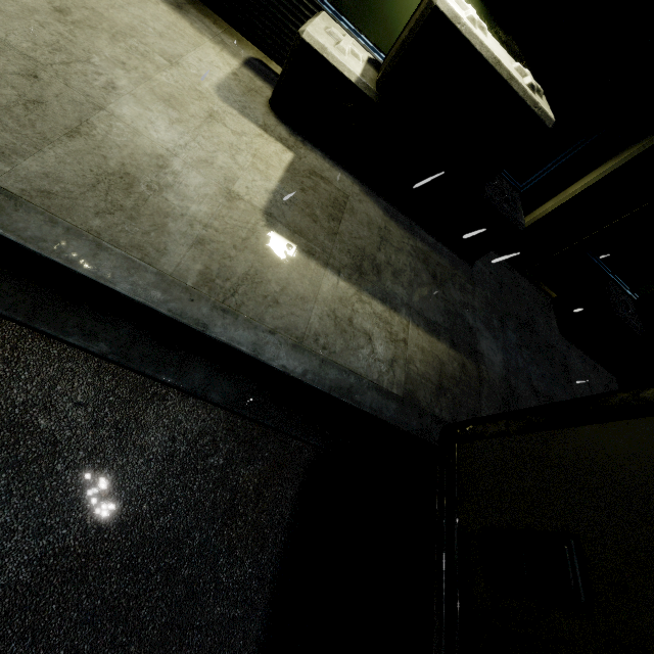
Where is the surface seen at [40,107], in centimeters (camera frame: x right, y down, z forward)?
(-233, -178, 265)

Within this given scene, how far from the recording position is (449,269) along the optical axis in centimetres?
512

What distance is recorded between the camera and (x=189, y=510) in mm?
2287

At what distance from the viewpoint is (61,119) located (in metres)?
2.71

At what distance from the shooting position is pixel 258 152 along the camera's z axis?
3.85 metres

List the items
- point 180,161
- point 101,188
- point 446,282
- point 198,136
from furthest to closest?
point 446,282 > point 198,136 > point 180,161 > point 101,188

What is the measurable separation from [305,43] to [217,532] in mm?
4886

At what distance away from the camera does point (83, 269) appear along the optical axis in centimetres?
230

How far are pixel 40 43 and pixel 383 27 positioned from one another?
3.97 meters

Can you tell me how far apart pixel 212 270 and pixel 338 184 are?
2.46 m

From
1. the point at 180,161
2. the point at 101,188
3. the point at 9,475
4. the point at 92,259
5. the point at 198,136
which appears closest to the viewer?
the point at 9,475

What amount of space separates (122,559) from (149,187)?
2815 millimetres

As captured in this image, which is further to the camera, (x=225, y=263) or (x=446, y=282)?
(x=446, y=282)

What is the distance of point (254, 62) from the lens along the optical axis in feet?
15.2

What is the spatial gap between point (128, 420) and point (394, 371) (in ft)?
8.14

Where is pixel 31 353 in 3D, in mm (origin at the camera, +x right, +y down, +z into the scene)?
(-1977, 174, 2186)

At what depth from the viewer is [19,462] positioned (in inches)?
76.6

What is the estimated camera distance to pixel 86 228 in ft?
8.04

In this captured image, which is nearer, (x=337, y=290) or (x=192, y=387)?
(x=192, y=387)

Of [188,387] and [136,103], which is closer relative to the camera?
[188,387]

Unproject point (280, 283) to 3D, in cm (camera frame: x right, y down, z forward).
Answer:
(-46, -43, 321)

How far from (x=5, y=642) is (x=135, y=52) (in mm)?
4881

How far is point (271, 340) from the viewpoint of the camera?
113 inches
